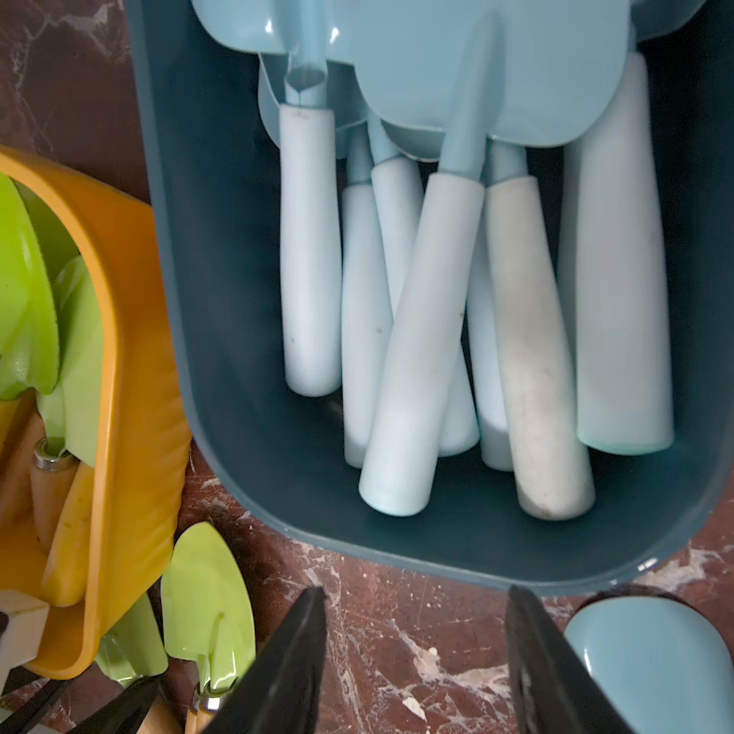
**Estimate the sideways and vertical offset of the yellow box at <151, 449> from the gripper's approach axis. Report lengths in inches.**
left by 5.0, down by 1.3

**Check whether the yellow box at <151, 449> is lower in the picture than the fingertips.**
no

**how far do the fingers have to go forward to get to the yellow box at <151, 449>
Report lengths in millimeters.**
95

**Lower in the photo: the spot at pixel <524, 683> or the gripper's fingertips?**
the spot at pixel <524, 683>

